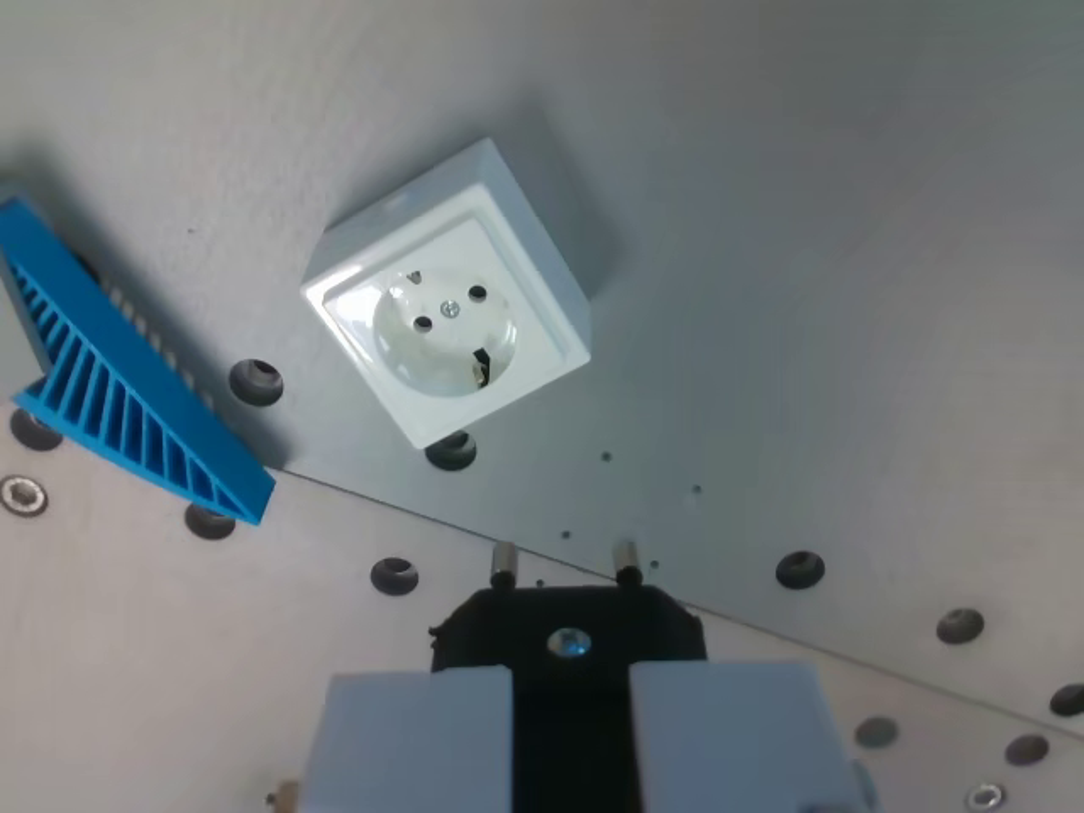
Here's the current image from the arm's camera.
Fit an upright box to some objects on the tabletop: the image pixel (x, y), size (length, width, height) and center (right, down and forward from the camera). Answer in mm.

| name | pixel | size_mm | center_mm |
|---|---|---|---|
| white power socket | [447, 293] | [60, 60, 51] | [-25, -35, 307] |

